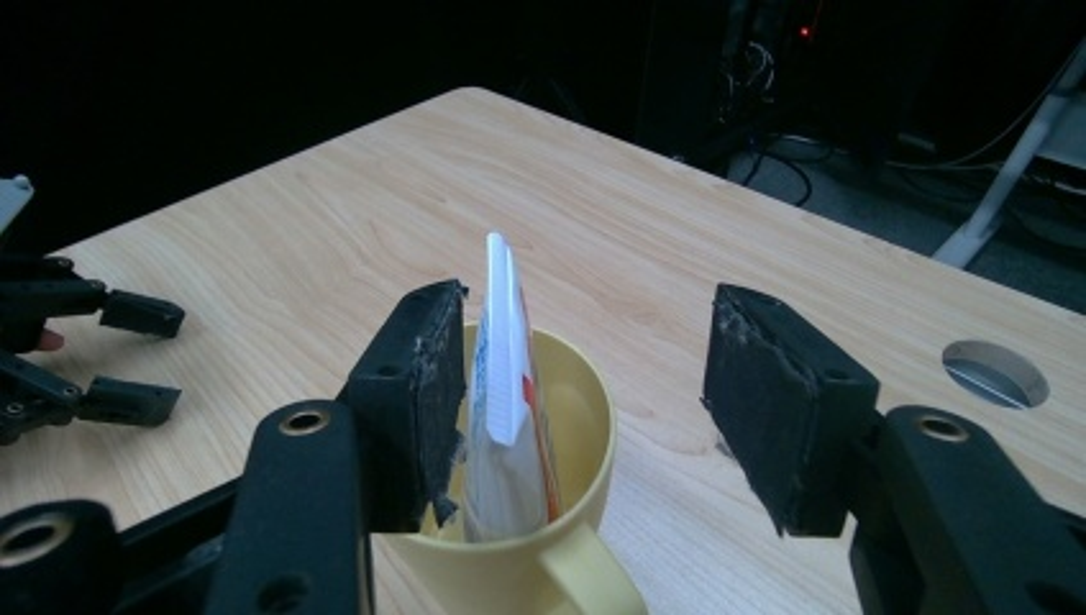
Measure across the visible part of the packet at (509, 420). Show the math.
Real span ≈ 7.5 cm
Edge pixels: (509, 247), (509, 536)
Span in pixels = 536 - 247 = 289 px
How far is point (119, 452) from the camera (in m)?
0.288
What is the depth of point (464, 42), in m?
1.180
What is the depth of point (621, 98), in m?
1.394
